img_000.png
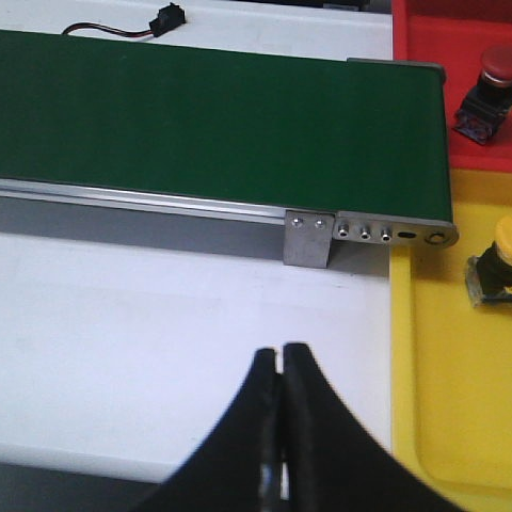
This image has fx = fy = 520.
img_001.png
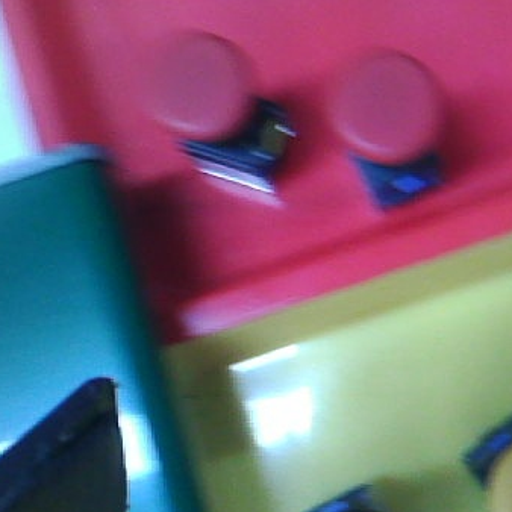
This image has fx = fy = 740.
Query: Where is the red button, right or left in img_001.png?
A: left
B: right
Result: B
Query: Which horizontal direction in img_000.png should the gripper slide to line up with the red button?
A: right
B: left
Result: A
